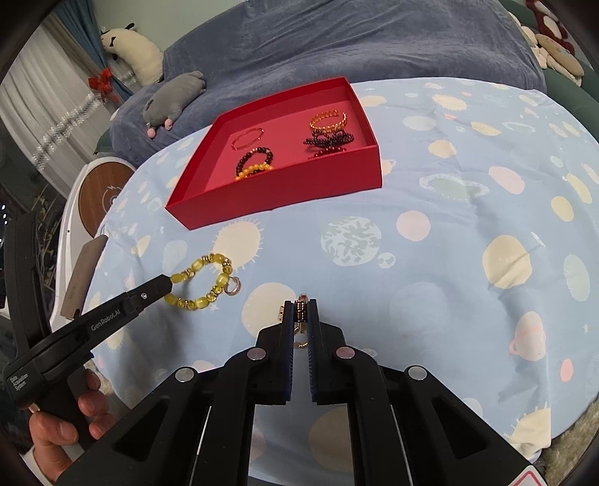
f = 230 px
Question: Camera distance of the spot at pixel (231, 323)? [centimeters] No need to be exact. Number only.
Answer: 19

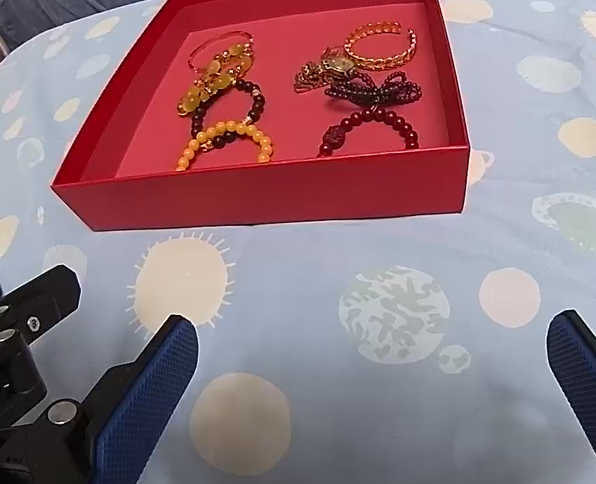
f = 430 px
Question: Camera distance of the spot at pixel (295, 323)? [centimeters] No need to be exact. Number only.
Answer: 21

